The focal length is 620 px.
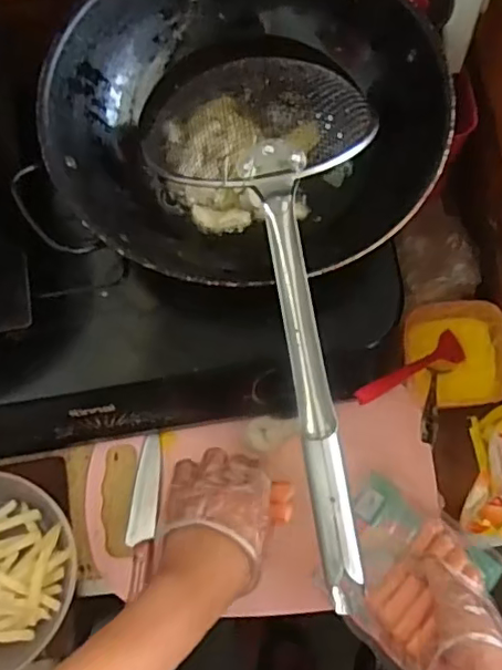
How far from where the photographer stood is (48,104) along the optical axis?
47.4 cm

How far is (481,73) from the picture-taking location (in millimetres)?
574

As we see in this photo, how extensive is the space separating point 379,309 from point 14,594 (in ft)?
1.347

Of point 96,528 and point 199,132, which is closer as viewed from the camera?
point 199,132

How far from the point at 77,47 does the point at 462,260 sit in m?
0.383

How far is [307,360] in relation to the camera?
0.416 meters

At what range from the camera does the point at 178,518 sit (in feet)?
1.729

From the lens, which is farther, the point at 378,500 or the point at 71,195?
the point at 378,500

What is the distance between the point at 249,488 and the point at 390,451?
0.553ft

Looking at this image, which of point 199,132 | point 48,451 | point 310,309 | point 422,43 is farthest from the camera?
point 48,451

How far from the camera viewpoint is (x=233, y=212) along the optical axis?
1.739 feet

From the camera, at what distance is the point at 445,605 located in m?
0.504

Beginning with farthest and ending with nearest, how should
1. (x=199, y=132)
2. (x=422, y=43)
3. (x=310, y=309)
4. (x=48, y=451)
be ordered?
(x=48, y=451), (x=199, y=132), (x=422, y=43), (x=310, y=309)

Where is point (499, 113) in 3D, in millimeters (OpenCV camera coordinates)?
(224, -200, 542)

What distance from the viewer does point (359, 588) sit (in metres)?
0.398

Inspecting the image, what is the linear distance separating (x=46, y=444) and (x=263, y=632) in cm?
81.0

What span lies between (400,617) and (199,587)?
17.7 centimetres

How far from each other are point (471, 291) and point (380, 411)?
0.512ft

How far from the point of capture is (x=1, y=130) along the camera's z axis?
61.1 centimetres

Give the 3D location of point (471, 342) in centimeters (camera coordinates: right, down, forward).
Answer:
(22.6, 0.8, 62.4)

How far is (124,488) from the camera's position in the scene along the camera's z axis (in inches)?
24.81

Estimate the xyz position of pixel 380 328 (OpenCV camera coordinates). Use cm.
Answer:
(12.2, -0.6, 57.8)

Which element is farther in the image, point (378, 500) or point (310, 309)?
point (378, 500)
